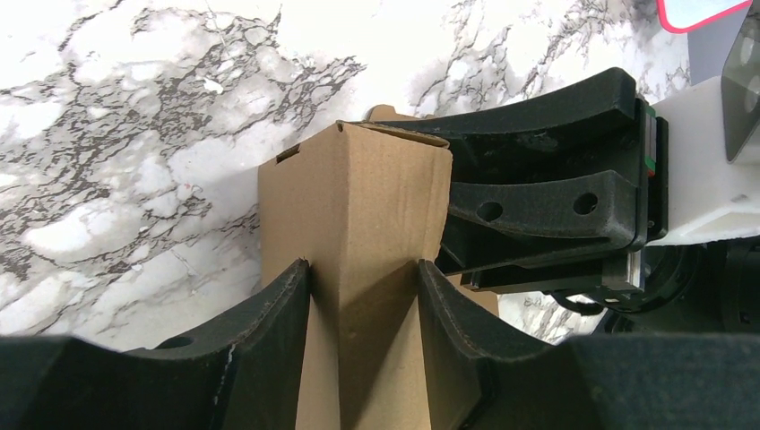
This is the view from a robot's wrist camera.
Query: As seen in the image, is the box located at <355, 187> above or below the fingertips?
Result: above
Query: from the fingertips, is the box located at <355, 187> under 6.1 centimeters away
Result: yes
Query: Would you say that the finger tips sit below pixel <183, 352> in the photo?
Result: no
